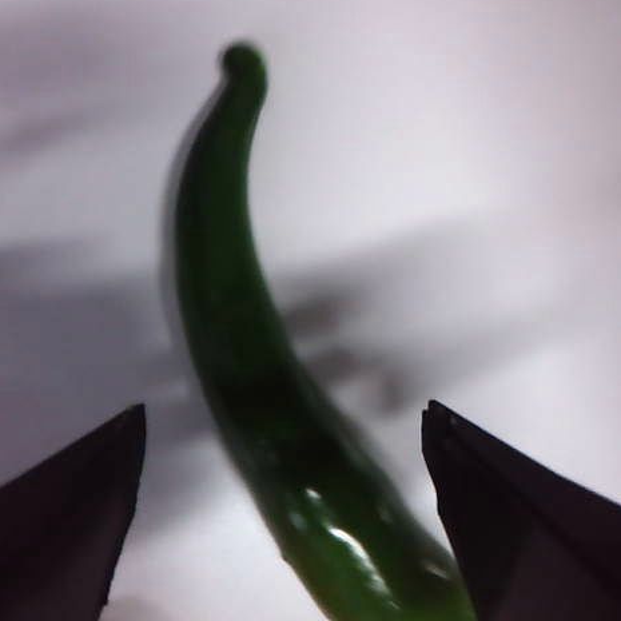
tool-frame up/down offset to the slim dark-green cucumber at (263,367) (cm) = 0.5 up
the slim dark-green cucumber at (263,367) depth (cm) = 14.8
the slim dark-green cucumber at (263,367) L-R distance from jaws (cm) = 0.5 to the left
